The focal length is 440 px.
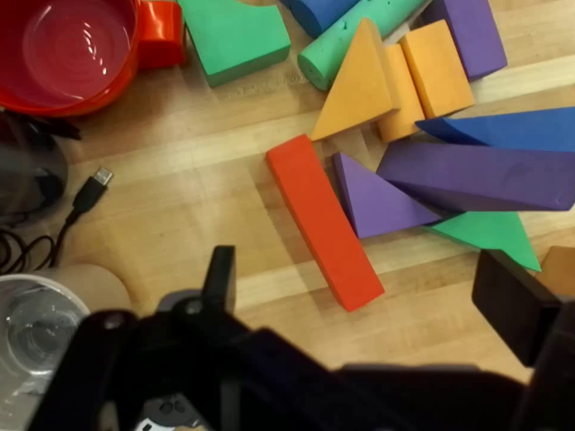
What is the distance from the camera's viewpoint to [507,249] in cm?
38.0

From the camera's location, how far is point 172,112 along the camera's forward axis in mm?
390

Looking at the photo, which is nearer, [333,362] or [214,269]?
[214,269]

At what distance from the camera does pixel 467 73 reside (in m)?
0.376

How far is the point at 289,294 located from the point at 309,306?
2.2 cm

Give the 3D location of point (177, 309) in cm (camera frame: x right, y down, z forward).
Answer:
(-2.8, 2.4, 11.1)

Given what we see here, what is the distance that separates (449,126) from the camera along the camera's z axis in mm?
340

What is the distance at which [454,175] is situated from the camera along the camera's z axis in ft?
1.094

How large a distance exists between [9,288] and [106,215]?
10.9 cm

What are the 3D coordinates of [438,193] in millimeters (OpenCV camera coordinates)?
(119, -18, 349)

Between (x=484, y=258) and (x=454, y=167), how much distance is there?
198mm

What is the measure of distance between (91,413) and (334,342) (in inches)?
13.54

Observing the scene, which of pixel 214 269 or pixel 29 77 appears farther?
pixel 29 77

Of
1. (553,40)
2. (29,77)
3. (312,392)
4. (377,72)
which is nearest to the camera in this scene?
(312,392)

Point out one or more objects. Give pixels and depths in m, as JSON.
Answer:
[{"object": "red cup", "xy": [72, 54], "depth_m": 0.371}, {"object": "wooden table", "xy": [179, 186], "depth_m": 0.391}, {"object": "purple triangle", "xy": [387, 206], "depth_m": 0.369}, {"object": "green block", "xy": [237, 38], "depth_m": 0.356}, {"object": "red block", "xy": [324, 221], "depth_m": 0.365}]

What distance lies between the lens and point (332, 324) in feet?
1.320

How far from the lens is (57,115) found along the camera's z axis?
31.7cm

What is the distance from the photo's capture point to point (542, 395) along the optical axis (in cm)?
7.8
